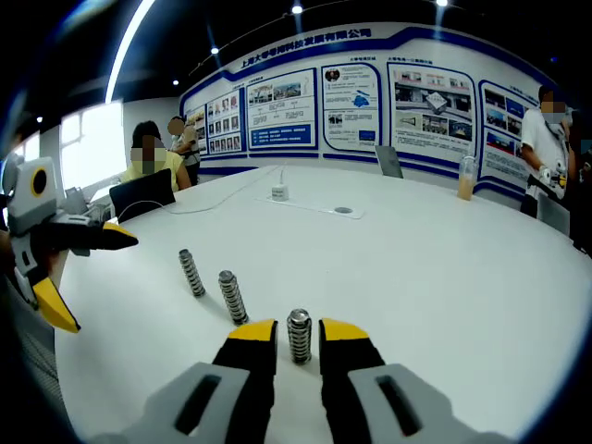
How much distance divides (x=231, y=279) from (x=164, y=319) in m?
0.110

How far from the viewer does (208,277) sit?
0.748ft

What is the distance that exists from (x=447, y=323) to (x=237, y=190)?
2.194ft

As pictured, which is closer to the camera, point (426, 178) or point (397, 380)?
point (397, 380)

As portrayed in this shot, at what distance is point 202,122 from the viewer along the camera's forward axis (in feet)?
10.433

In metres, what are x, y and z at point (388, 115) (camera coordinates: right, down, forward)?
(0.923, -1.168, 1.597)

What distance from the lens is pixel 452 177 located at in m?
1.475

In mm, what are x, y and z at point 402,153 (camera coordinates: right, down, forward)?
(1069, -781, 1695)

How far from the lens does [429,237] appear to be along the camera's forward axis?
1.007 ft

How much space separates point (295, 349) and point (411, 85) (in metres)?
2.236

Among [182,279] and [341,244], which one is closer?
[182,279]

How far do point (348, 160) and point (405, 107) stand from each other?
2.991ft

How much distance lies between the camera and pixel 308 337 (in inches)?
4.62

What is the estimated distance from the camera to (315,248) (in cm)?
29.2

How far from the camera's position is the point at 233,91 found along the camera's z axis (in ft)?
8.133

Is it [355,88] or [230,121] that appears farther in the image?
[230,121]

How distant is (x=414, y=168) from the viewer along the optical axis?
5.547 feet
